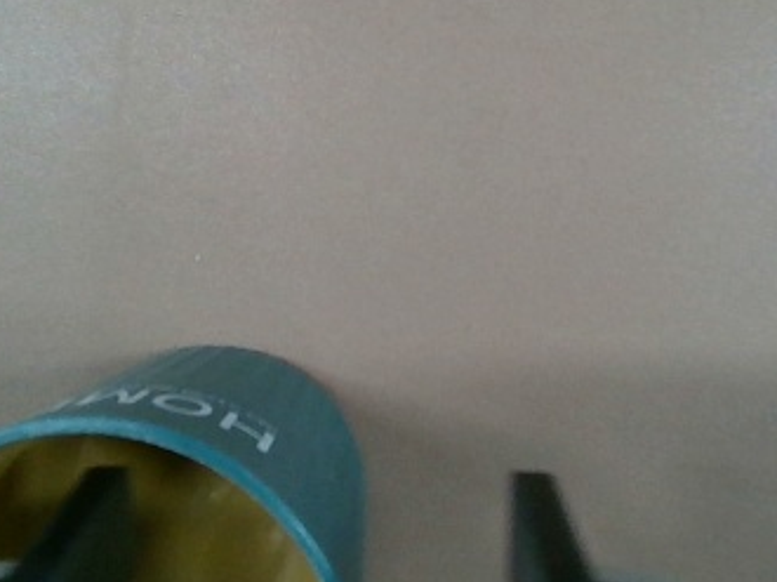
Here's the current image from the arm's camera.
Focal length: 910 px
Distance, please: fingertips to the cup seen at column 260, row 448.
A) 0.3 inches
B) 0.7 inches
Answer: B
